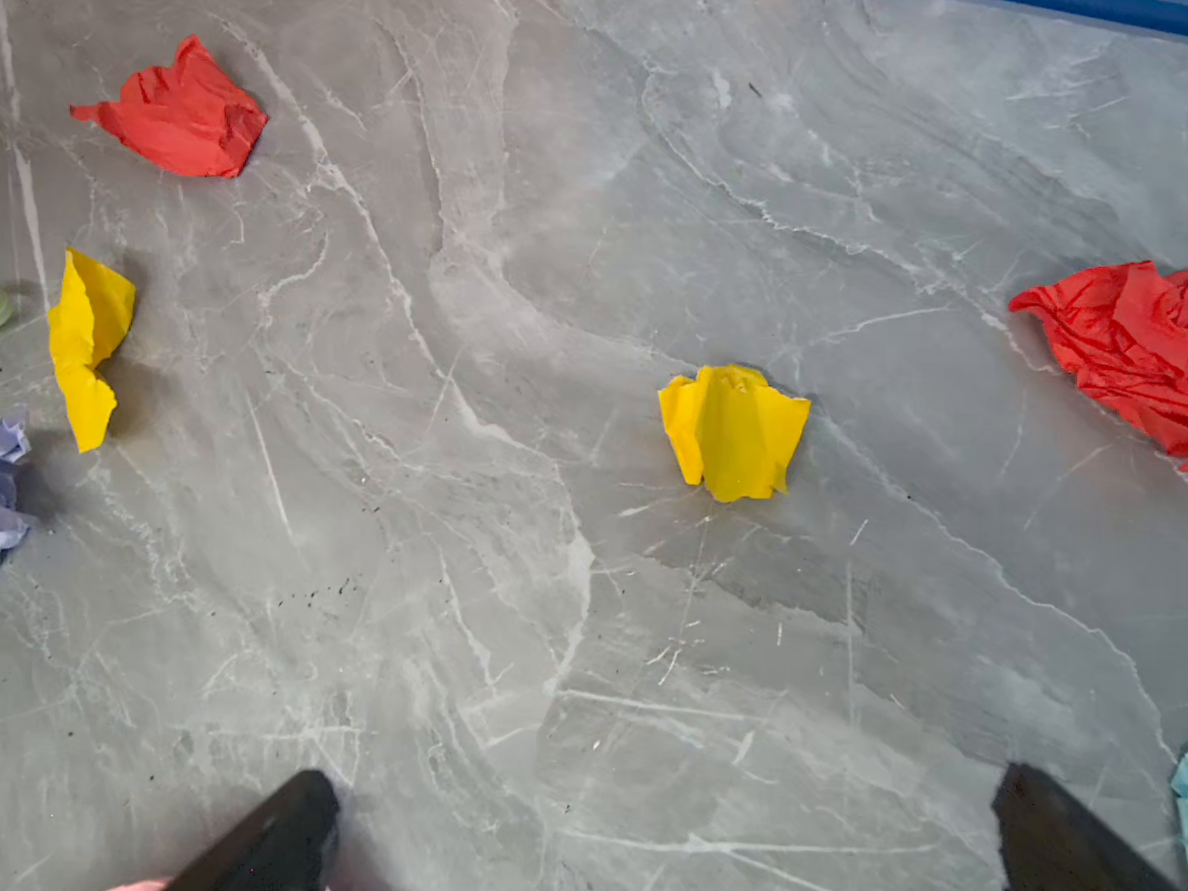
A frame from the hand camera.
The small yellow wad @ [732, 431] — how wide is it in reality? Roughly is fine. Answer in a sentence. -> Width-wise, the small yellow wad @ [732, 431] comes in at 2 inches.
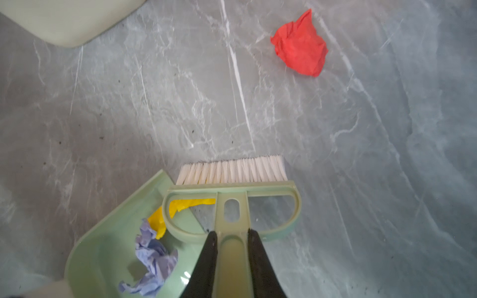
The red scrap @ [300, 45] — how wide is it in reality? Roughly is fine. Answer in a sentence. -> Width-wise, the red scrap @ [300, 45] comes in at 2 inches.
